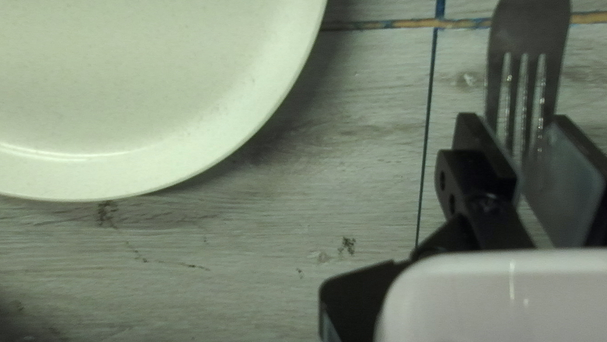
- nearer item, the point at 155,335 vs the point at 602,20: The point at 602,20
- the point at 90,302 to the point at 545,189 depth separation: 0.175 meters
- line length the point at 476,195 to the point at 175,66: 0.149 meters
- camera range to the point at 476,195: 0.117 meters
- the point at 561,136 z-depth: 0.135 meters
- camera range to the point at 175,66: 0.212 meters
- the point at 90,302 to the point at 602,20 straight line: 0.336 meters
